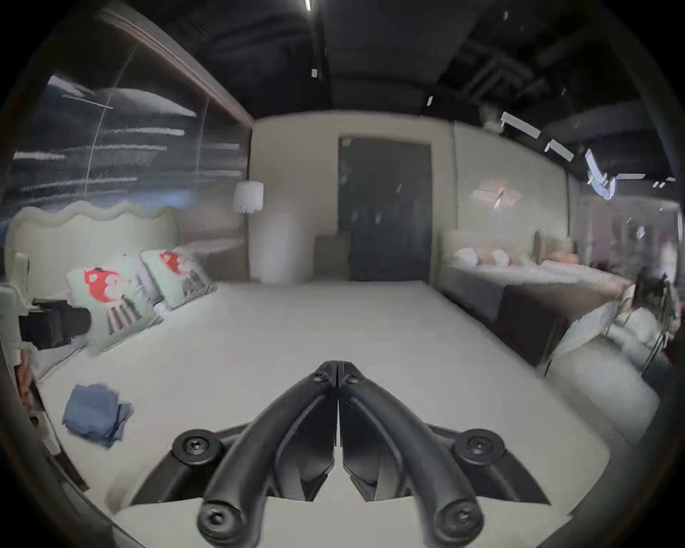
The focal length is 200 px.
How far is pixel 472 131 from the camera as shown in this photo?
2.463m

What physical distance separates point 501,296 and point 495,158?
9.182ft

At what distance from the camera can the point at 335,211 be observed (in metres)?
2.833

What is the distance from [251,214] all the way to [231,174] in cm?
71.0

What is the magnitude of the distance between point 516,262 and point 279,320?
3.317 metres

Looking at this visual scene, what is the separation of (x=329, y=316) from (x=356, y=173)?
2.513 metres

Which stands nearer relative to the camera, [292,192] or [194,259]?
[194,259]

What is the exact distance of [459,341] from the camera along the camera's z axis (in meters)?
0.623

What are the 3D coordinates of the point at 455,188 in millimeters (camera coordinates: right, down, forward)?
(1793, -1372, 2725)

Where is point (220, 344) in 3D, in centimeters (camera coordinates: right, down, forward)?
(-42.2, 23.8, 59.5)

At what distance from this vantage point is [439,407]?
356 mm

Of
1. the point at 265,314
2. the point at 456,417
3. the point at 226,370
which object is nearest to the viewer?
the point at 456,417

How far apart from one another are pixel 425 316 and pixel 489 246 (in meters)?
2.760

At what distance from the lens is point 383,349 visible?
0.615 meters

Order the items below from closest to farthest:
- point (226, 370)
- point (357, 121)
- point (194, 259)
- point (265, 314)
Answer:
point (226, 370) < point (265, 314) < point (194, 259) < point (357, 121)

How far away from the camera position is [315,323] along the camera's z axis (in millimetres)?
799

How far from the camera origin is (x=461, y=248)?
8.849 feet

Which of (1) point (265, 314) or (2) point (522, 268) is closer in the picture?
(1) point (265, 314)

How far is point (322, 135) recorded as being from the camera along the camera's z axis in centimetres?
259.9

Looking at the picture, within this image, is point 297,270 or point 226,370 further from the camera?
point 297,270

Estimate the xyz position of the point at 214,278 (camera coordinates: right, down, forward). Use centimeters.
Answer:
(-146.2, 4.1, 201.9)

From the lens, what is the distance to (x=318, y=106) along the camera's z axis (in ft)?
8.135

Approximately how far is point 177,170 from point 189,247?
75.2 centimetres
